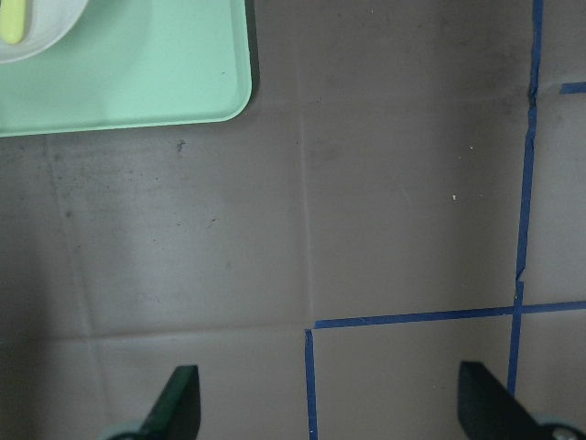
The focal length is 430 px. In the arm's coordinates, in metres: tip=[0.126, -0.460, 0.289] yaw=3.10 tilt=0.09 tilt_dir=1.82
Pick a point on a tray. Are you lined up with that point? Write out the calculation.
Tray: pixel (139, 63)
Going straight down, the gripper lands at: (301, 226)
Gap right in the image ≈ -0.148 m
Gap up in the image ≈ 0.162 m
Image right, in the arm's axes = (cos(yaw), sin(yaw)) = (cos(3.10), sin(3.10)) = (-0.999, 0.042)
Image up, in the arm's axes = (-sin(yaw), cos(yaw)) = (-0.042, -0.999)
Move = gap right × image right + gap up × image up = -0.148 × (-0.999, 0.042) + 0.162 × (-0.042, -0.999) = (0.141, -0.168) m
Goal = tip + move = (0.126, -0.460) + (0.141, -0.168) = (0.267, -0.628) m
Length of the move = √(0.141² + (-0.168)²) = 0.219 m
Lined up (within 0.02 m)? 0.219 ≥ 0.02, so no
